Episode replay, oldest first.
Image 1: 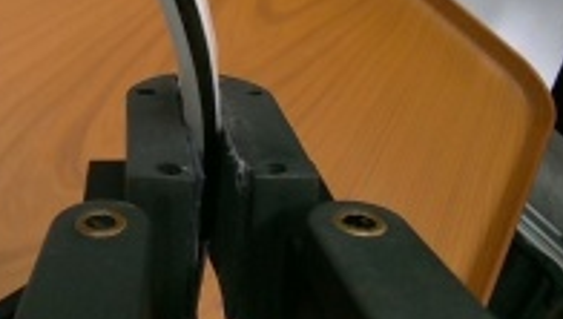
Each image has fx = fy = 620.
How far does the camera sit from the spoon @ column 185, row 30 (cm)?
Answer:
9.1
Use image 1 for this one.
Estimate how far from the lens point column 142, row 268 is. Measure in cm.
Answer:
6.6
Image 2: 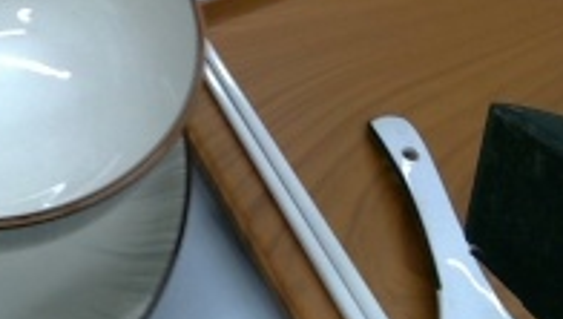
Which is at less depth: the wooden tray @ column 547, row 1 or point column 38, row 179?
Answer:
point column 38, row 179
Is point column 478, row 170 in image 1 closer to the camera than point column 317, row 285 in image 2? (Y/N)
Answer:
N
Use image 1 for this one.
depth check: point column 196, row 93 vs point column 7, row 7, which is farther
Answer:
point column 7, row 7
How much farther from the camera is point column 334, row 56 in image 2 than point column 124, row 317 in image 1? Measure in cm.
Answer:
20.5
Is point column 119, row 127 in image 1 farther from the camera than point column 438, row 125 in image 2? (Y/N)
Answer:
N
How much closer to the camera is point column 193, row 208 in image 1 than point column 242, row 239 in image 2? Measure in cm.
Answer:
12.8
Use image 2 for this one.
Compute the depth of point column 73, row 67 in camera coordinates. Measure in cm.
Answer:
21.3
